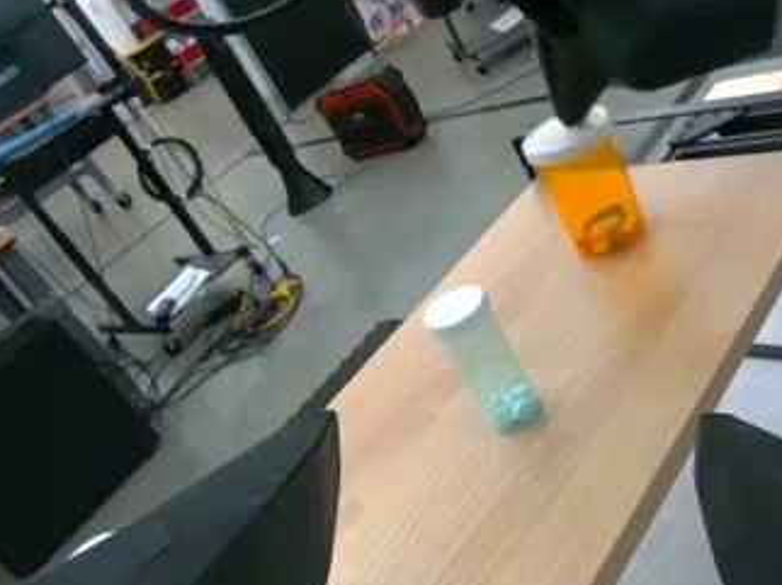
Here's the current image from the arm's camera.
How far left/right must the TCP travel to sit in line with the white cap near (x=557, y=142)? Reply in plain English. -> The TCP must translate sideways to align with the white cap near (x=557, y=142), by 4.3cm right.
What is the projected distance from the fingertips to the white cap near (x=557, y=142) along the approach direction? Reply in plain English. -> The fingertips would come level with the white cap near (x=557, y=142) after a forward move of 30.3cm.
